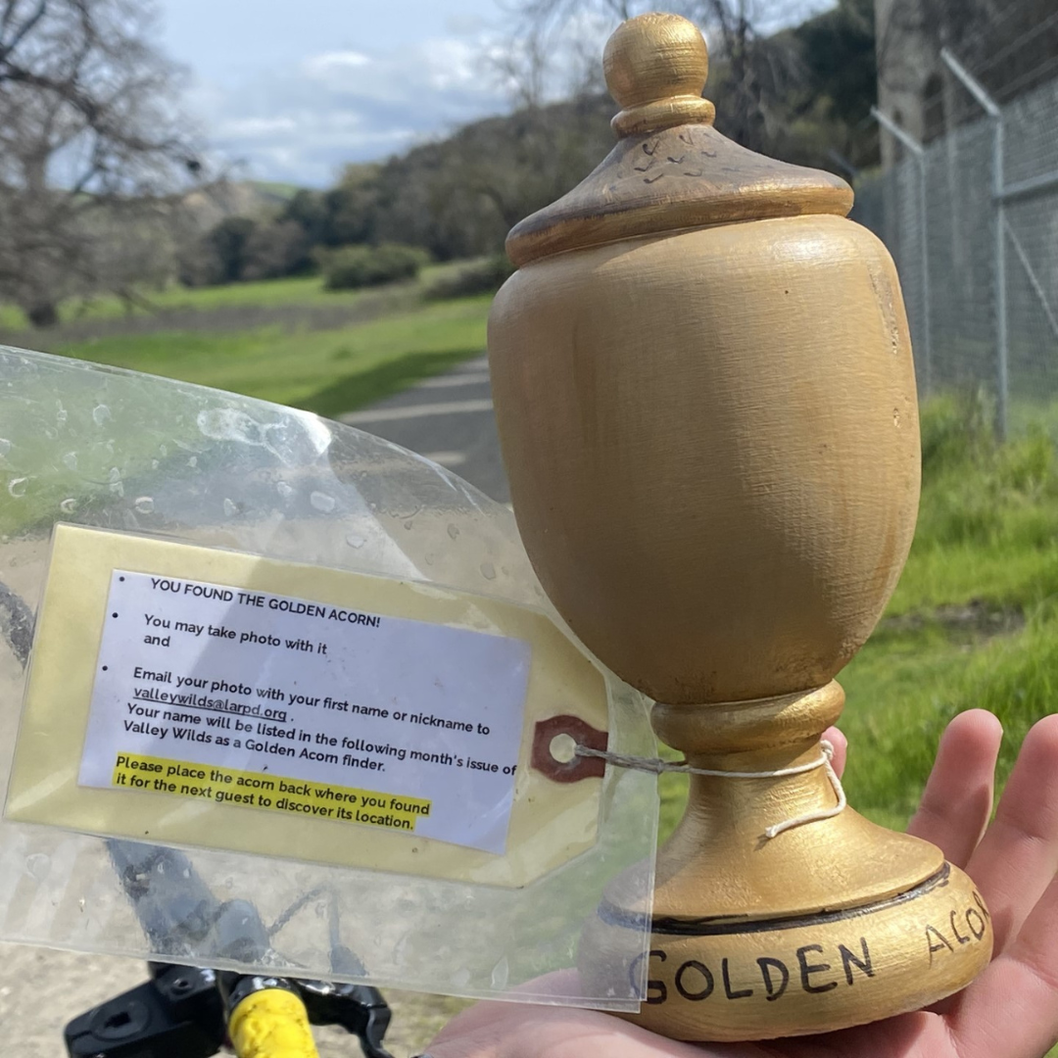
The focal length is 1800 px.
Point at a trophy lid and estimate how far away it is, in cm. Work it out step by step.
Position in the image: (669, 157)
Edge pixels: (510, 233), (841, 179)
Apparent size = sqrt((841 - 510)^2 + (233 - 179)^2) = 335 px
Actual size: about 7.0 cm
Depth = focal length * actual size / apparent size = 1800 * 7.0 / 335 = 37.6 cm
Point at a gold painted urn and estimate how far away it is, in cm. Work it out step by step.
Position in the image: (726, 548)
Edge pixels: (645, 15), (807, 1030)
Apparent size = sqrt((807 - 645)^2 + (1030 - 15)^2) = 1028 px
Actual size: about 21.4 cm
Depth = focal length * actual size / apparent size = 1800 * 21.4 / 1028 = 37.5 cm
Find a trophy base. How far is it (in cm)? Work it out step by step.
Position in the image: (803, 964)
Edge pixels: (584, 974), (990, 941)
Apparent size = sqrt((990 - 584)^2 + (974 - 941)^2) = 407 px
Actual size: about 8.5 cm
Depth = focal length * actual size / apparent size = 1800 * 8.5 / 407 = 37.6 cm
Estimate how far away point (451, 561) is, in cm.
40.7
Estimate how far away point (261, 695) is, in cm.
38.8
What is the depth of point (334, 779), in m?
0.389
